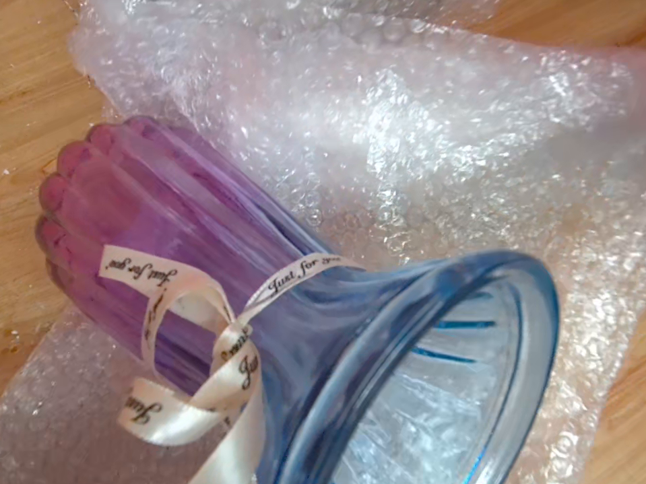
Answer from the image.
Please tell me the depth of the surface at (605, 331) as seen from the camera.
It's about 11.5 in away.
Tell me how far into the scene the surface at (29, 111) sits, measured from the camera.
It's about 12.8 in away.
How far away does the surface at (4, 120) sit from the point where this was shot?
12.6 in, roughly.
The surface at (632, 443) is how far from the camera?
Roughly 10.4 in from the viewpoint.
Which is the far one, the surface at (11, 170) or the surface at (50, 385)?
The surface at (11, 170) is more distant.
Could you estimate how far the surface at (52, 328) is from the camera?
It's about 10.2 in away.
